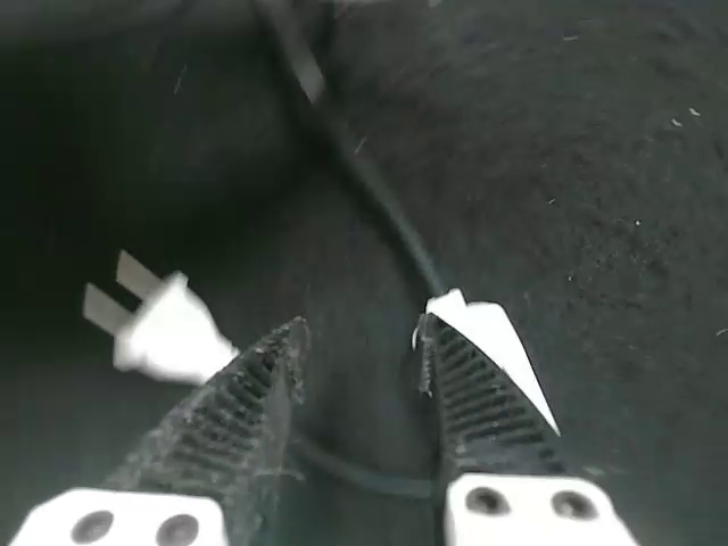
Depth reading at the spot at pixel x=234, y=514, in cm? 7.9
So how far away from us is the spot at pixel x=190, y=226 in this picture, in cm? 15.6
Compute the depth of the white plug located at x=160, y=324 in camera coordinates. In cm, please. 15.2
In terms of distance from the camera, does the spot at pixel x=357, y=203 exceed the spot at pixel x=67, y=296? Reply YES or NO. YES
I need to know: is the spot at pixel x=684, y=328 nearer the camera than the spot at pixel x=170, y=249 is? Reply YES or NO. NO
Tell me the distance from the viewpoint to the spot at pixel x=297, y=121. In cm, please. 16.6
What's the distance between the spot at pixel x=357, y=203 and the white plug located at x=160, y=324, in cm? 7.1
